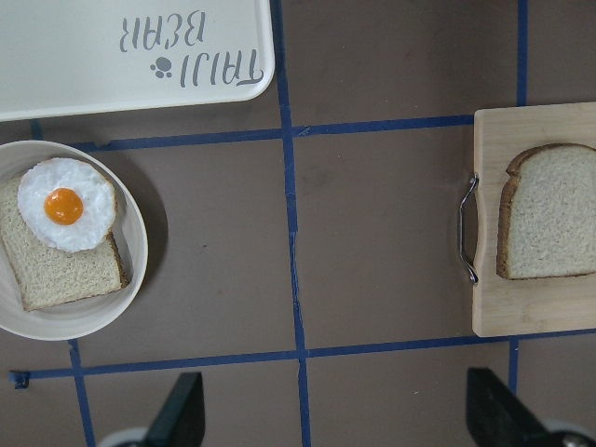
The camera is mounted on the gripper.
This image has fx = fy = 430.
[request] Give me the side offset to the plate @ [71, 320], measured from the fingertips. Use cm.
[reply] 24.7 centimeters to the left
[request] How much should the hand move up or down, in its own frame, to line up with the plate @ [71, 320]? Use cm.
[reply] 7.3 centimeters down
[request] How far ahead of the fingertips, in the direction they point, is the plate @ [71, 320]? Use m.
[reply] 0.275 meters
